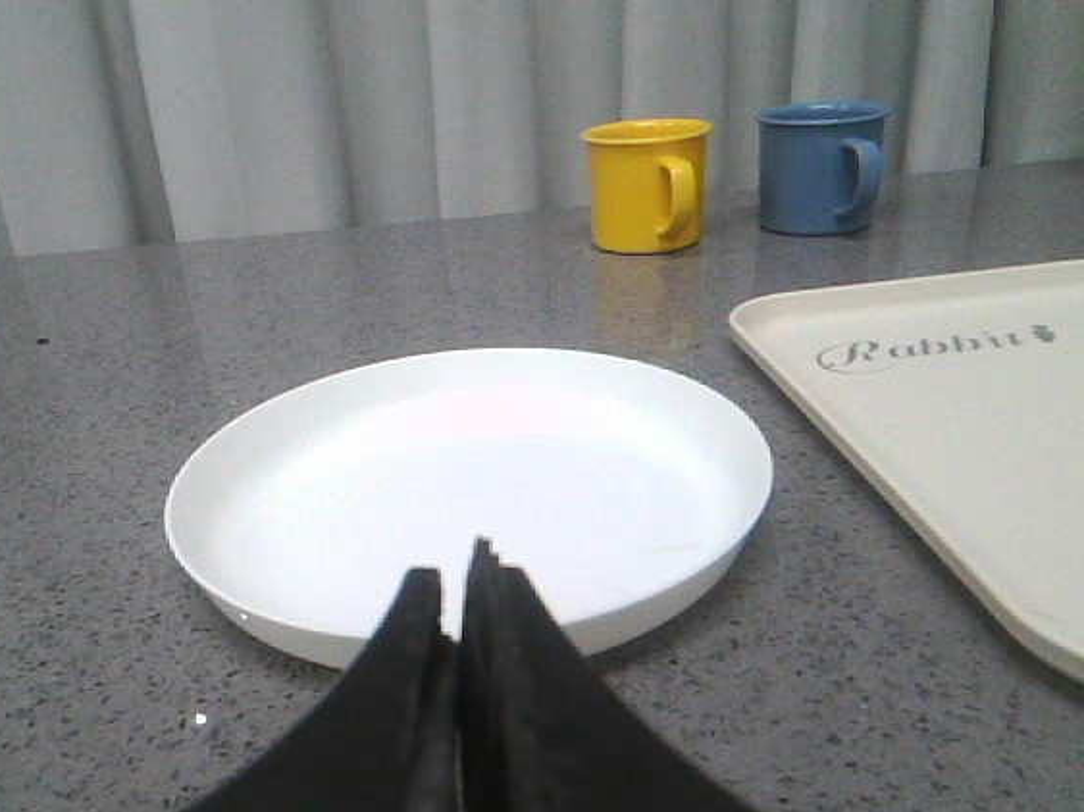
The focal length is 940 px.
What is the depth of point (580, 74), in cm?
67.8
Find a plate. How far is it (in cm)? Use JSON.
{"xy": [468, 491], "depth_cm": 31.8}
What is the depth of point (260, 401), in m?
0.412
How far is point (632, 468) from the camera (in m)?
0.321
